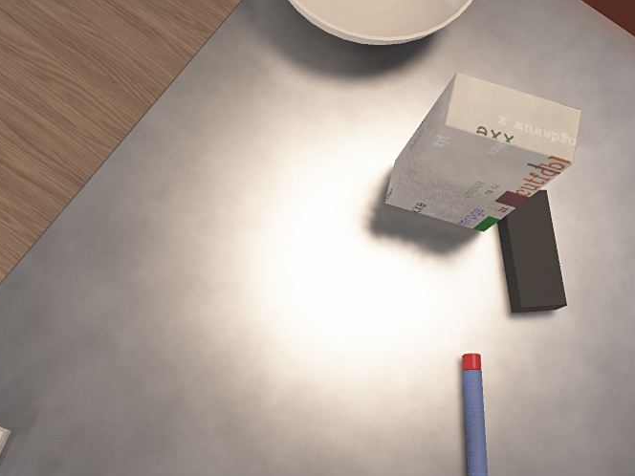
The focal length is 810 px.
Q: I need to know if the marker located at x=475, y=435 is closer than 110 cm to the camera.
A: yes
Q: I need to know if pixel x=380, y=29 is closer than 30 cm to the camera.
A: no
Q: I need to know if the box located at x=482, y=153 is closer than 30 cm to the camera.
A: no
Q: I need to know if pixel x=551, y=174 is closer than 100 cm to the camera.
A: yes
